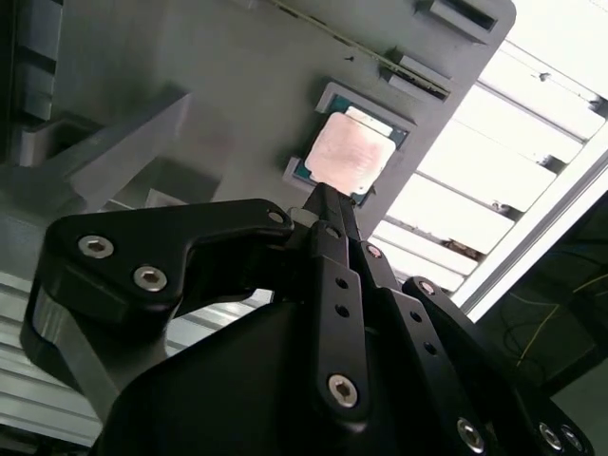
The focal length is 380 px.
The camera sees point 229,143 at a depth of 23.2 centimetres.
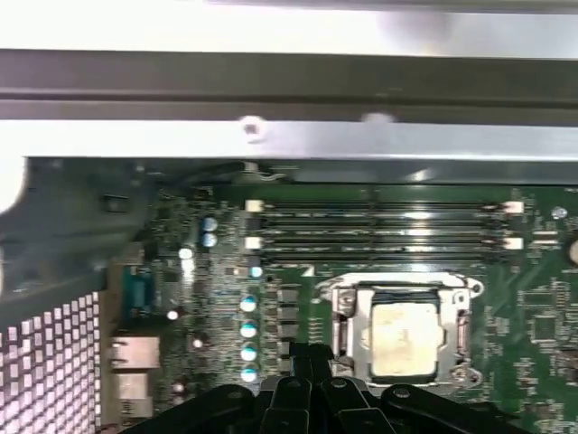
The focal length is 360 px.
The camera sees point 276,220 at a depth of 21.5 centimetres.
